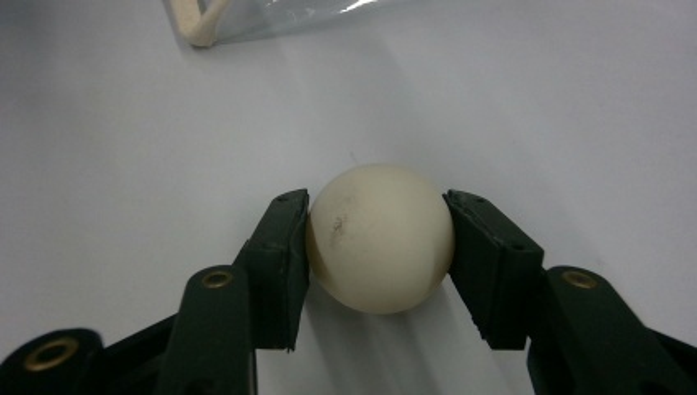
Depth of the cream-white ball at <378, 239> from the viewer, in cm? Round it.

7

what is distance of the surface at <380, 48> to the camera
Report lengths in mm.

147

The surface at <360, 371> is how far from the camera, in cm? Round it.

10

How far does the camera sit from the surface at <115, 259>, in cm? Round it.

11

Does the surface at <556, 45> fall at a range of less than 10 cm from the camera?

no

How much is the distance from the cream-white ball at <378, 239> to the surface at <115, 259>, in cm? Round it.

9

